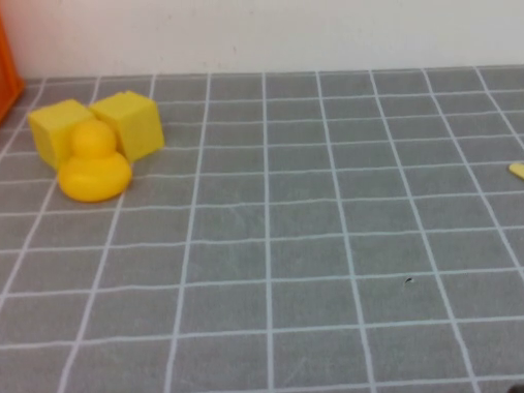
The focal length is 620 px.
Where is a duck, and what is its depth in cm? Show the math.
Position in the image: (97, 173)
Opposite edges: (73, 130), (106, 198)
Apparent size = √((106 - 73)² + (198 - 130)²) = 76 px
Actual size ≈ 5.0 cm
Depth = focal length × actual size / apparent size = 620 × 5.0 / 76 = 40.8 cm
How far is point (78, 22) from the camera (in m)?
0.56
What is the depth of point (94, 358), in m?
0.33
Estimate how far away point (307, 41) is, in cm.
59.2
